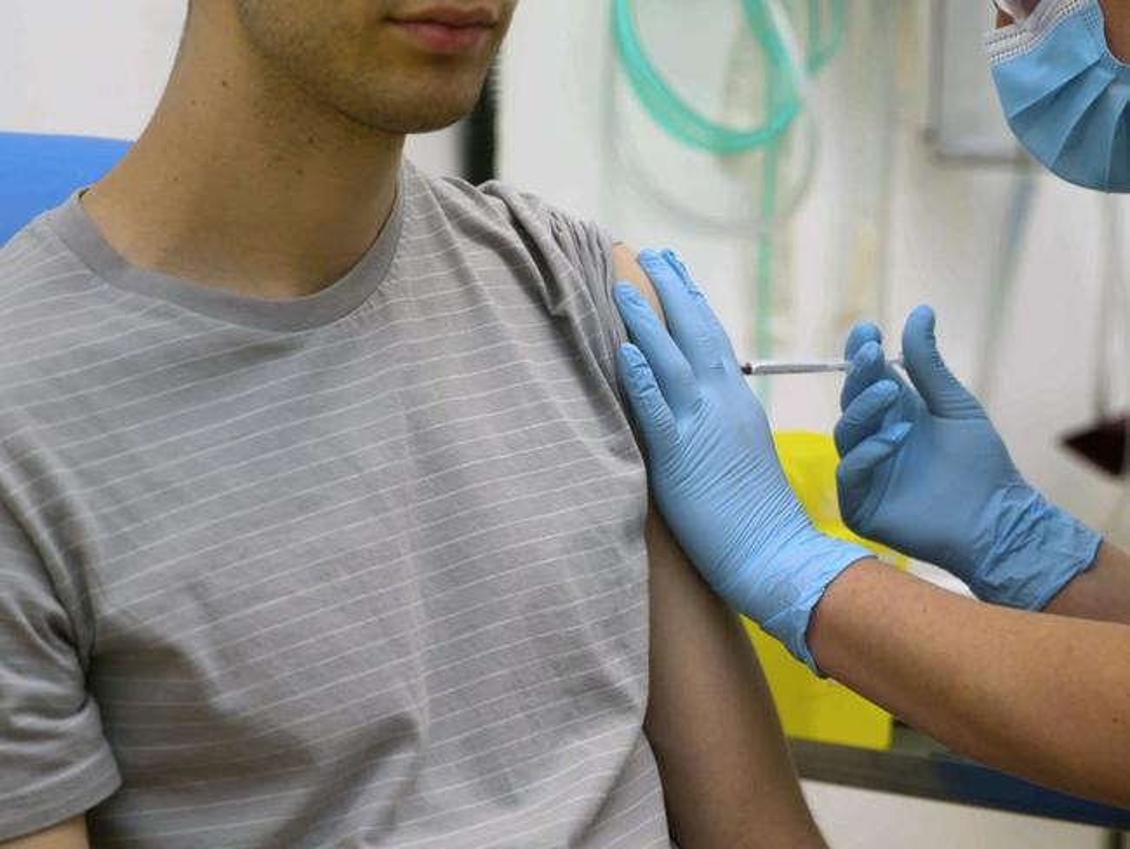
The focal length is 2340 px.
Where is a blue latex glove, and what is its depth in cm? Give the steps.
Location: (722, 463)
Endpoints: (642, 254), (812, 668)
Size in the image = sqrt((812 - 642)^2 + (668 - 254)^2) = 448 px
True size: about 20.5 cm
Depth = focal length * true size / size in the image = 2340 * 20.5 / 448 = 107.1 cm
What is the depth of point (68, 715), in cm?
87.4
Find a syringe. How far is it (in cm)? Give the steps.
Location: (804, 366)
Endpoints: (743, 367), (901, 362)
Size in the image = sqrt((901 - 743)^2 + (367 - 362)^2) = 158 px
True size: about 7.7 cm
Depth = focal length * true size / size in the image = 2340 * 7.7 / 158 = 114.0 cm
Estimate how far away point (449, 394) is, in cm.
97.6
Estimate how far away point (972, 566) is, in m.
1.187
